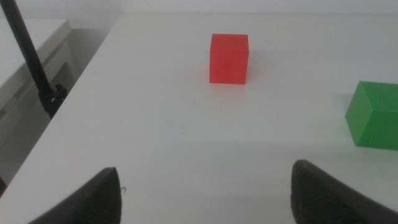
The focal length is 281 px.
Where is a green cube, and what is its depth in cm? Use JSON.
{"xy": [374, 115], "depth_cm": 27.5}
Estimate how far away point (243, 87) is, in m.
0.390
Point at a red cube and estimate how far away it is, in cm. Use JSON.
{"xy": [229, 59], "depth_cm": 37.0}
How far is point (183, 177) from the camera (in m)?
0.275
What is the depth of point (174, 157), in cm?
29.4
